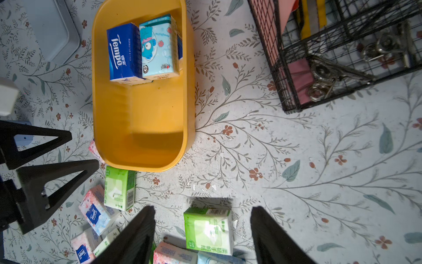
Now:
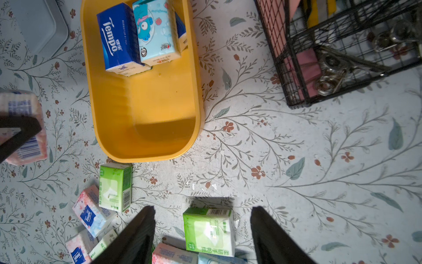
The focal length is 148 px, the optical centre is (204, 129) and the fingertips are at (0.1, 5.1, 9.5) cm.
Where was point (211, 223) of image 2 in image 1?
[211, 222]
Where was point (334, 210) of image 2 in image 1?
[329, 212]
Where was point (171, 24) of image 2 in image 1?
[173, 46]
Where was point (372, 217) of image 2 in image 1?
[365, 218]
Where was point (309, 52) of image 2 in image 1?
[302, 61]
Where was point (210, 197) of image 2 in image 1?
[210, 197]
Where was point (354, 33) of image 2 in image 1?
[344, 44]
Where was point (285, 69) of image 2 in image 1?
[279, 77]
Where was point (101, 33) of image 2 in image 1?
[109, 47]
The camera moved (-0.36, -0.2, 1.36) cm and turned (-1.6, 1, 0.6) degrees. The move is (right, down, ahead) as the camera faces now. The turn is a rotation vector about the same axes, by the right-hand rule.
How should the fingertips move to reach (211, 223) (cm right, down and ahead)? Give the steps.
Same point in image 1: (211, 222)
Lens distortion: small
With the camera's turn undone = (211, 222) rotated by (1.6, -1, -0.6) degrees = (209, 216)
Disparity in y = 216 - 223 = -7 px, too small to triangulate
Estimated depth ≈ 21.3 cm
Right of the camera ≈ 1.1 cm
Down from the camera ≈ 12.6 cm
Offset = (right, down, depth) - fingertips = (1.1, 12.6, 21.3) - (0.1, 5.1, 9.5) = (1.0, 7.5, 11.8) cm
Between the fingers? no
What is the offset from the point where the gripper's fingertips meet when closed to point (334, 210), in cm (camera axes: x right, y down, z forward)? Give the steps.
Same point in image 1: (329, 212)
Lens distortion: small, but non-square pixels can throw off triangulation
Estimated depth ≈ 19.7 cm
Right of the camera ≈ 17.4 cm
Down from the camera ≈ 10.1 cm
Offset = (right, down, depth) - fingertips = (17.4, 10.1, 19.7) - (0.1, 5.1, 9.5) = (17.3, 5.0, 10.2) cm
Between the fingers? no
